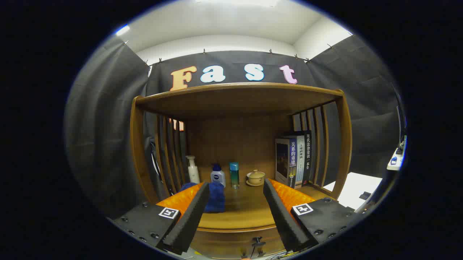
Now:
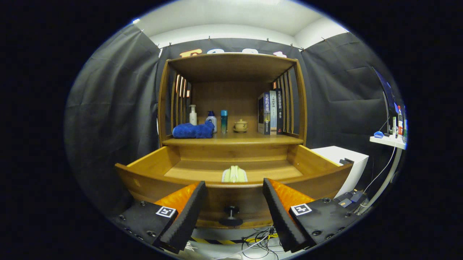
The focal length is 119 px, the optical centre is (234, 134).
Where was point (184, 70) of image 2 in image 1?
[169, 110]
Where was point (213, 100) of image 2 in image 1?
[217, 145]
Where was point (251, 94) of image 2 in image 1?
[266, 133]
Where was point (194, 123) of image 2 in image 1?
[195, 181]
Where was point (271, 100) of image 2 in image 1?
[299, 150]
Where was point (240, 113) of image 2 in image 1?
[252, 161]
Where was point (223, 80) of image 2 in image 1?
[228, 117]
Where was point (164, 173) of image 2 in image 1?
hidden
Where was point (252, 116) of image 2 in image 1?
[268, 162]
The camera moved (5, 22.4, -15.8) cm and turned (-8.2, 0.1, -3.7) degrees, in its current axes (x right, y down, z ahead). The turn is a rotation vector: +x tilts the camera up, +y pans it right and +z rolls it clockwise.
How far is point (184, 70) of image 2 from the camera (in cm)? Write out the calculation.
Match in image 1: (169, 110)
Lens distortion: too large to triangulate
Estimated depth ≈ 46.4 cm
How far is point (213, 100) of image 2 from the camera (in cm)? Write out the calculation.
Match in image 1: (217, 145)
Lens distortion: too large to triangulate
Estimated depth ≈ 72.8 cm
